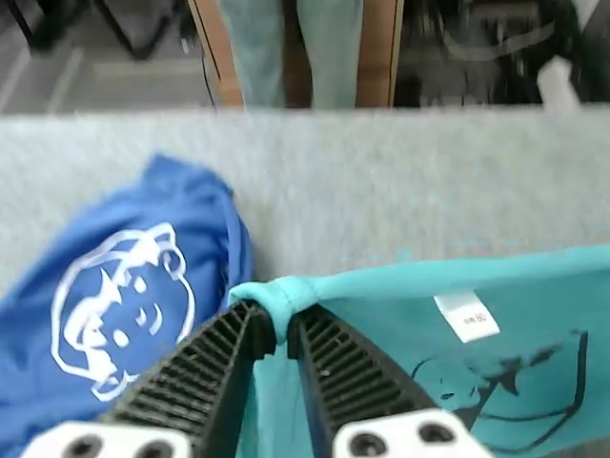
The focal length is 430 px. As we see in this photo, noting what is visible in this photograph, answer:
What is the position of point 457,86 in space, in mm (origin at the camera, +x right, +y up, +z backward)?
(532, 457, -1420)

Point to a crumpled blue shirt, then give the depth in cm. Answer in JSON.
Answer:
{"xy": [124, 304], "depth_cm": 36.6}

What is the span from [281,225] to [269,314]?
31.6 cm

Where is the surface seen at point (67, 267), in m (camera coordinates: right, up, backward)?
(-0.213, -0.038, -0.410)

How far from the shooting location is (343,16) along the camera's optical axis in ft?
2.96

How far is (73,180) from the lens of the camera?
1.624 ft

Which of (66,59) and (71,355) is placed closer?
(71,355)

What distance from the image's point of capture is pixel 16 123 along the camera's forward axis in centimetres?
55.2

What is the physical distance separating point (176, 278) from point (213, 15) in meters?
0.89

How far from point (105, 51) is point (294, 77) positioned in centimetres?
103.3

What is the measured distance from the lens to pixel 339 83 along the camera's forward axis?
1032 millimetres

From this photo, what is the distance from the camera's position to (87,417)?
0.33 meters

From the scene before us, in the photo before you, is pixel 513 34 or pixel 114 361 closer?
pixel 114 361

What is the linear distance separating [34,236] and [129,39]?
1508 millimetres

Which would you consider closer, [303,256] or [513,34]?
[303,256]

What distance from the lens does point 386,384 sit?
91 mm

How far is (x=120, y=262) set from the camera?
0.39 meters

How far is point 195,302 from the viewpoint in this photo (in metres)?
0.35
